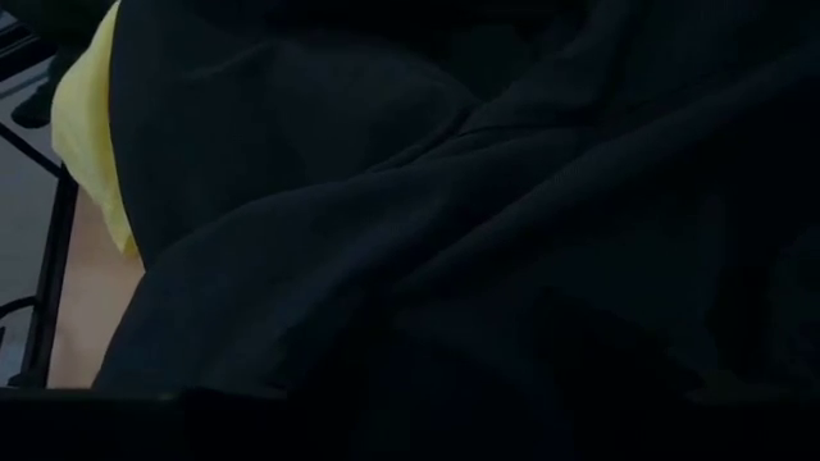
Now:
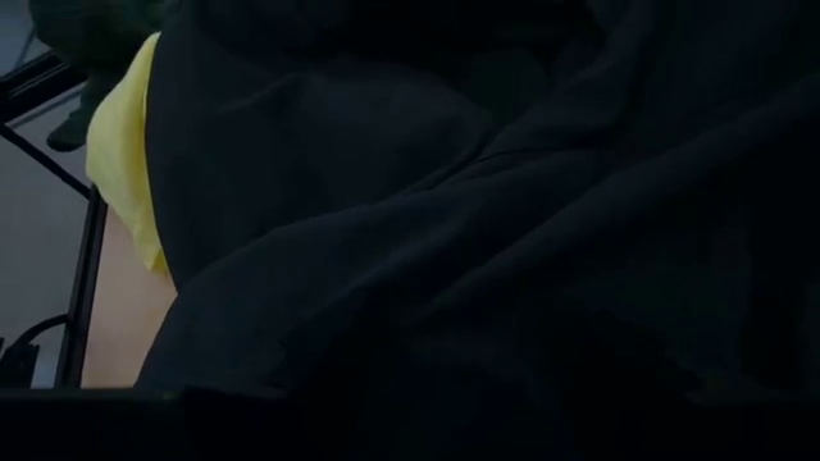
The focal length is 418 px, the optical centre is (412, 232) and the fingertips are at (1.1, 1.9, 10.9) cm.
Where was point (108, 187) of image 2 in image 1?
[75, 162]
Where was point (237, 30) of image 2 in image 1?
out of view
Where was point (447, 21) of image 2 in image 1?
out of view
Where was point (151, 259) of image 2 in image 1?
[123, 240]
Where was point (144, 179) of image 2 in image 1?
[109, 151]
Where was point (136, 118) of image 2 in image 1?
[102, 88]
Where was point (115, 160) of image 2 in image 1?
[82, 132]
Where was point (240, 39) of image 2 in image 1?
[211, 5]
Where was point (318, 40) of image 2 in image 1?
[294, 9]
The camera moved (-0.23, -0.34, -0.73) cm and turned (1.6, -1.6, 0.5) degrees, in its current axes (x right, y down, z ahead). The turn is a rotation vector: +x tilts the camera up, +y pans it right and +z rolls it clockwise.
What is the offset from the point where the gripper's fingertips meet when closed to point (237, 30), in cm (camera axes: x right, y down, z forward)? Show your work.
Match in image 1: out of view, so can't triangulate
Depth ≈ 16.6 cm
Right of the camera = (x − centre x) × depth / focal length = (237 − 412) × 16.6 / 418 = -6.9 cm
Down from the camera = (y − centre y) × depth / focal length = (30 − 232) × 16.6 / 418 = -8.0 cm
From the fingertips = (right, down, depth) − fingertips = (-6.9, -8.0, 16.6) − (1.1, 1.9, 10.9) = (-8.0, -9.9, 5.7) cm
Would closing now pinch that exact spot? no
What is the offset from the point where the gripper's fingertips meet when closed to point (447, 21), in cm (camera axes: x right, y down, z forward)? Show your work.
Match in image 1: out of view, so can't triangulate
Depth ≈ 18.7 cm
Right of the camera = (x − centre x) × depth / focal length = (447 − 412) × 18.7 / 418 = 1.6 cm
Down from the camera = (y − centre y) × depth / focal length = (21 − 232) × 18.7 / 418 = -9.4 cm
From the fingertips = (right, down, depth) − fingertips = (1.6, -9.4, 18.7) − (1.1, 1.9, 10.9) = (0.5, -11.3, 7.8) cm
Would closing now pinch that exact spot? no
